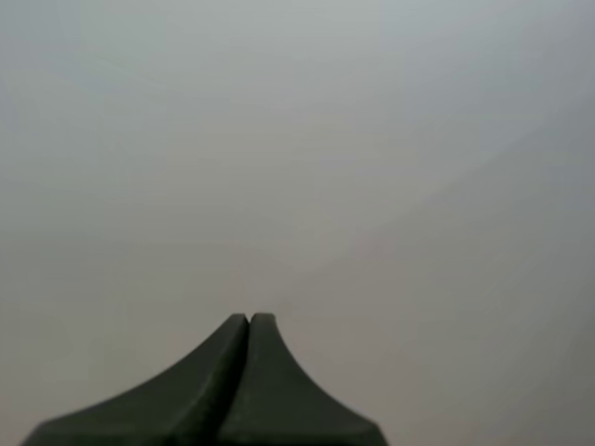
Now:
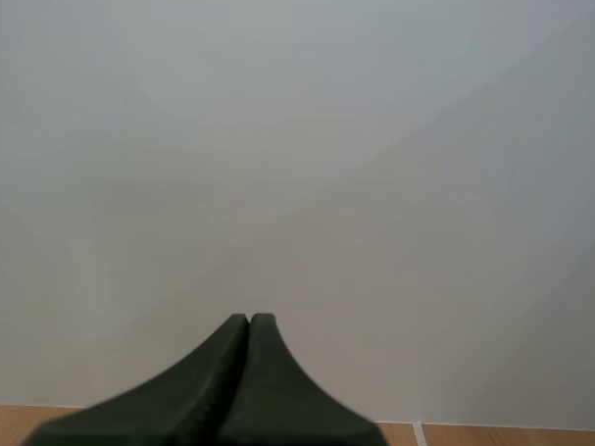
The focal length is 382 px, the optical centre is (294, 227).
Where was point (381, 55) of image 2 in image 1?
[374, 151]
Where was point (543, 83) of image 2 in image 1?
[521, 178]
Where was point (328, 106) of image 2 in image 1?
[325, 194]
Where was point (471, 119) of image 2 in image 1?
[457, 208]
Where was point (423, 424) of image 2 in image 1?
out of view
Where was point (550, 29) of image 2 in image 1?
[522, 133]
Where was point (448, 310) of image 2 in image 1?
[445, 392]
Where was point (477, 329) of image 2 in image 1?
[476, 413]
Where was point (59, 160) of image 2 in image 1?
[67, 236]
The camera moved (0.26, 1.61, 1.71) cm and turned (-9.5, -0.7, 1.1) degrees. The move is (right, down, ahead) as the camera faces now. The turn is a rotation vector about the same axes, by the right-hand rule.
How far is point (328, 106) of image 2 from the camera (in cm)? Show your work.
Match in image 1: (325, 194)
Lens distortion: small
Corrected for the turn = (325, 194) rotated by (9.5, 0.7, -1.1) degrees = (329, 128)
Shift in y = 128 - 106 = 22 px
Pixels from centre = 128 - 227 = -99 px
Depth = (focal length × move down - pixels from centre × move ahead) / shift = (382 × 1.61 - (-99) × 1.71) / 22 = (615.02 - (-169.29)) / 22 = 784.31 / 22 = 35.7 cm
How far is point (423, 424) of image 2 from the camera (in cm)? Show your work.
Match in image 1: out of view, so can't triangulate
Depth ≈ 51.8 cm
